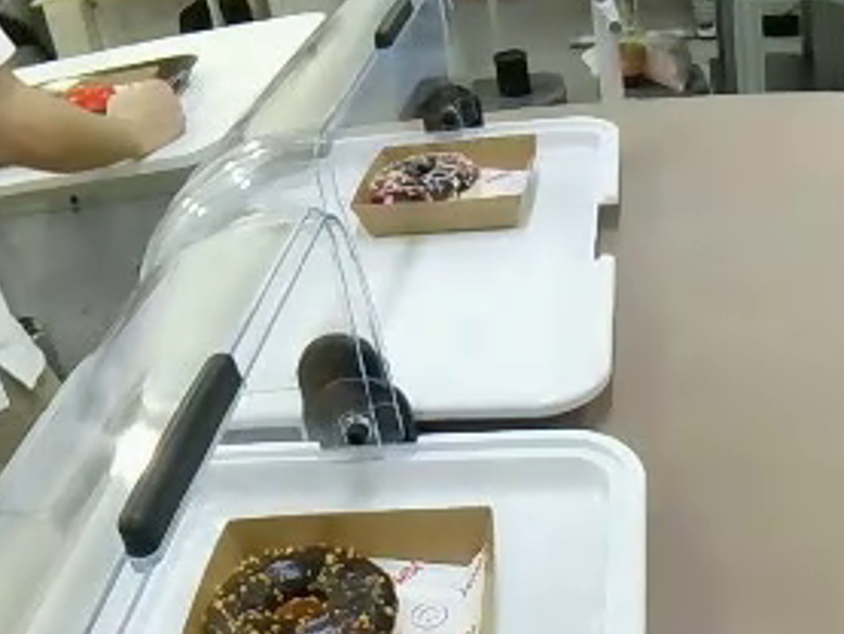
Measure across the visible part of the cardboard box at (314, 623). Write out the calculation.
Actual span ≈ 14.7 cm
Edges: (187, 623), (492, 623)
Span in pixels = 492 - 187 = 305 px
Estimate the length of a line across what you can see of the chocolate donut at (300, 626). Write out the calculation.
Actual span ≈ 9.1 cm
Edges: (205, 626), (397, 626)
Span in pixels = 397 - 205 = 192 px
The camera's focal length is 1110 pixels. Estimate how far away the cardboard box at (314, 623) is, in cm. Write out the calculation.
Distance from the camera = focal length * actual span / span in pixels = 1110 * 14.7 / 305 = 53.5 cm
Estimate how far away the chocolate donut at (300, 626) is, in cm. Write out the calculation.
Distance from the camera = focal length * actual span / span in pixels = 1110 * 9.1 / 192 = 52.6 cm
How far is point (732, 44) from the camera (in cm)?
224.7
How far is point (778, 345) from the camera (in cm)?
68.4
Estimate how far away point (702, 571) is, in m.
0.541
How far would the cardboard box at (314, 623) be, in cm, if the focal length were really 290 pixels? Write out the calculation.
Distance from the camera = focal length * actual span / span in pixels = 290 * 14.7 / 305 = 14.0 cm
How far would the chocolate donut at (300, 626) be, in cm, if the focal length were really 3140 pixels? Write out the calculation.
Distance from the camera = focal length * actual span / span in pixels = 3140 * 9.1 / 192 = 148.8 cm
